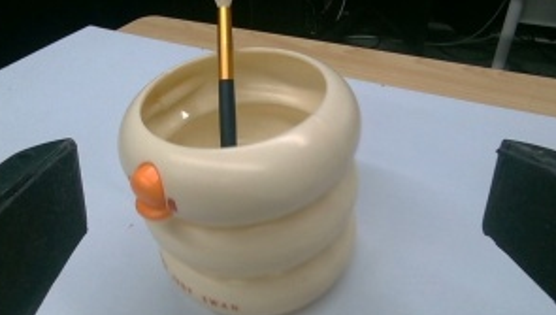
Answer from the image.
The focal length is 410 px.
I'm trying to figure out if the orange duck beak at (153, 193) or the gold-ferruled makeup brush at (225, 59) is closer to the camera. Which?
(1) the gold-ferruled makeup brush
(2) the orange duck beak
=> 2
Looking at this photo, what's the depth of the point at (278, 214)?
(1) 10.4 in
(2) 5.9 in
=> 2
For this image, is the camera closer to the point at (259, 25) or not, when compared with the point at (447, 78)?
(1) No
(2) Yes
=> 1
Which is closer to the camera if you compare the point at (153, 4) and the point at (157, 163)?
(1) the point at (153, 4)
(2) the point at (157, 163)
=> 2
Give me the depth of the point at (236, 8).
(1) 36.5 in
(2) 58.6 in
=> 2
does the camera sit more than 20 in from the point at (14, 42)
(1) Yes
(2) No
=> 1
